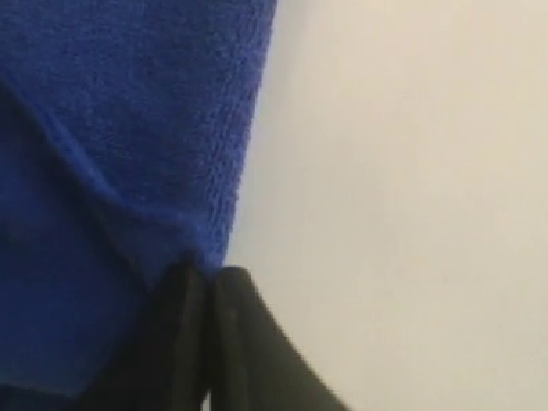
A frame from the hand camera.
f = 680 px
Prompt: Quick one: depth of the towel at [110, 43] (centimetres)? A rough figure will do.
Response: 16 cm

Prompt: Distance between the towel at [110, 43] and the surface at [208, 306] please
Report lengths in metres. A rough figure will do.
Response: 0.08 m

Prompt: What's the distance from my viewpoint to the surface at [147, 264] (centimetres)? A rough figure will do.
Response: 15 cm

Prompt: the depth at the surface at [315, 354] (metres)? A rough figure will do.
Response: 0.16 m

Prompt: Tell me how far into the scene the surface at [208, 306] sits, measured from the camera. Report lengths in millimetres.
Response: 102 mm

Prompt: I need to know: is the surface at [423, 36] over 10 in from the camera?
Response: no

